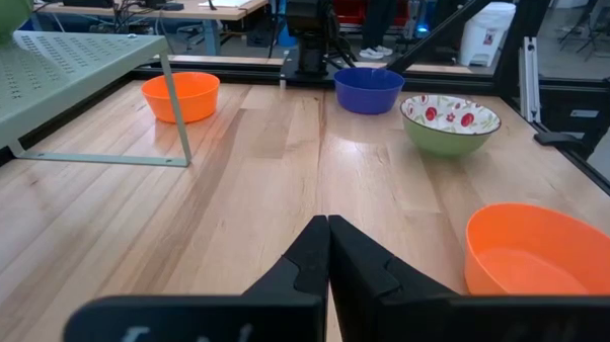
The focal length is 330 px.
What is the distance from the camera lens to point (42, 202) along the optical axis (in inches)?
13.42

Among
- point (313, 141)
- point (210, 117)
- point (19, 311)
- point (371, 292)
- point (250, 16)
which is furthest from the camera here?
point (250, 16)

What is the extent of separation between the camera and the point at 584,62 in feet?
9.804

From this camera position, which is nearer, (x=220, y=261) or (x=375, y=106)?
(x=220, y=261)

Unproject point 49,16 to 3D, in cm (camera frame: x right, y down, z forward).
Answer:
(-161.6, -97.6, 204.1)

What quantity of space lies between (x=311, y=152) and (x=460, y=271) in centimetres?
23.1

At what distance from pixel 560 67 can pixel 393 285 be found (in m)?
3.661

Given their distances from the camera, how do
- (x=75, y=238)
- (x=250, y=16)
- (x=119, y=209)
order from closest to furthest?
(x=75, y=238), (x=119, y=209), (x=250, y=16)

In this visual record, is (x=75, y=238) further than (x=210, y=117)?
No

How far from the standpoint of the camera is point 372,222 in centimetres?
33.0

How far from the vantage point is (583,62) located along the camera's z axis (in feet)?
9.795

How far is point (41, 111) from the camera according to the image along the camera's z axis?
0.610 ft

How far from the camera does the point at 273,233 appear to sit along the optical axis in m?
0.314

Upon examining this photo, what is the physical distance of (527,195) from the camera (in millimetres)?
373

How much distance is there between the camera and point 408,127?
42.5cm

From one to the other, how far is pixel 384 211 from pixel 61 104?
28.8 centimetres

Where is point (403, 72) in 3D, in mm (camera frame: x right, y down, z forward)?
(193, -193, 646)

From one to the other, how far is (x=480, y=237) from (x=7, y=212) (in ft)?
1.504

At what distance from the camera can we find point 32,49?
282 mm

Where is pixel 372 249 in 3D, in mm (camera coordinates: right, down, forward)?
(16, 19, 78)

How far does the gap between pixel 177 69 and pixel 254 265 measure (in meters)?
0.551

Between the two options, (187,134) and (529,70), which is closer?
(187,134)

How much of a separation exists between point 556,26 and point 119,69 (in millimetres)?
4643
